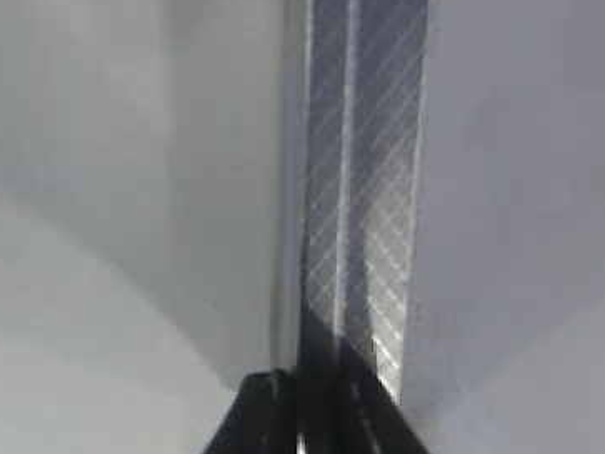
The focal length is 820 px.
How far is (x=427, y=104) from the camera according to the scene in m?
0.104

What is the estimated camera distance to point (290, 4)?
9.9cm

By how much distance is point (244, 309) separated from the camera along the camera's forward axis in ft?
0.395

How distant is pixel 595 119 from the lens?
0.108 meters

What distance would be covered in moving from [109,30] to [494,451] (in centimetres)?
8.4

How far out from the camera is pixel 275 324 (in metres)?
0.119

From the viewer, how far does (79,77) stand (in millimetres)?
103

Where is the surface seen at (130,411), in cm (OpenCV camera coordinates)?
(-2.6, 2.8, 12.4)

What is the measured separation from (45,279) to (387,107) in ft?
0.171

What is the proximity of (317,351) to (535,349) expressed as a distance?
0.033m

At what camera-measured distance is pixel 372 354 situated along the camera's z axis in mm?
117

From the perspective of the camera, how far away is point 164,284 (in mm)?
117

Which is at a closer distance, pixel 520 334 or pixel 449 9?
pixel 449 9

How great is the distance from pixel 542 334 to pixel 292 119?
49 mm

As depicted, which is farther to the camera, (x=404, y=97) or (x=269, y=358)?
(x=269, y=358)

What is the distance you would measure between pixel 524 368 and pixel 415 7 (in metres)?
0.056

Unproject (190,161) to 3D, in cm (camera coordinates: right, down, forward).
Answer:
(-1.5, -0.9, 11.0)

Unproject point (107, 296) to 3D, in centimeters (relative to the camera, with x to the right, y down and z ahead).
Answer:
(-2.8, 1.0, 11.6)

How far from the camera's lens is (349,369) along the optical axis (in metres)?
0.116
